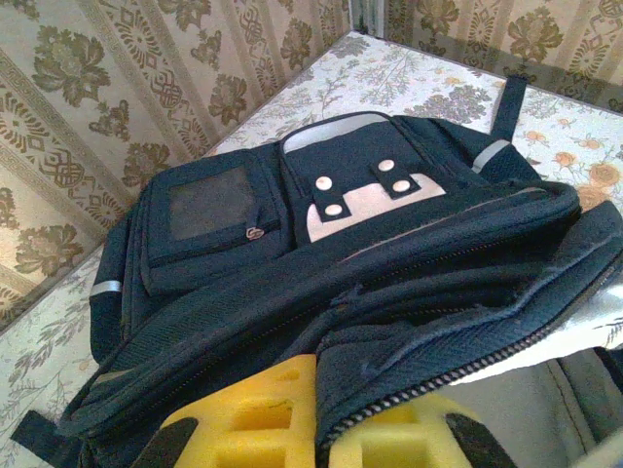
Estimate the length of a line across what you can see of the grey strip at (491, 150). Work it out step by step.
Real size ~ 3.8 cm
Opposite edges: (472, 169), (503, 140)
Apparent size = sqrt((503 - 472)**2 + (169 - 140)**2) = 42 px
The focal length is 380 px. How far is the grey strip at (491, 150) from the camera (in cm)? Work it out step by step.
Distance = focal length * real size / apparent size = 380 * 3.8 / 42 = 34.4 cm
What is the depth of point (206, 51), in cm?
44.8
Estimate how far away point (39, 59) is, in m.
0.327
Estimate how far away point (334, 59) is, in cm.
55.9
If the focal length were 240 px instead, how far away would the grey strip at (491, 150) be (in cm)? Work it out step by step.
Distance = focal length * real size / apparent size = 240 * 3.8 / 42 = 21.7 cm
